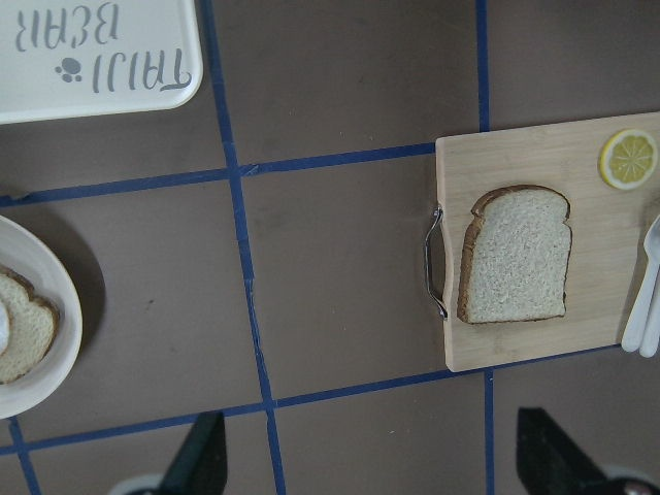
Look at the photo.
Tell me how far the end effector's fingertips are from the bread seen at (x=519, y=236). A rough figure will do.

about 34 centimetres

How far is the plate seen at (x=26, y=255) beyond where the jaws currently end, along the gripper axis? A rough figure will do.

about 26 centimetres

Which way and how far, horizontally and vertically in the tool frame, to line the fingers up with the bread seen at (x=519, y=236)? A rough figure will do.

right by 16 centimetres / up by 4 centimetres

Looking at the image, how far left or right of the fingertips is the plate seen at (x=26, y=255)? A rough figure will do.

left by 28 centimetres

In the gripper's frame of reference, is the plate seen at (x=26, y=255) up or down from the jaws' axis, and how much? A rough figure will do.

up by 3 centimetres

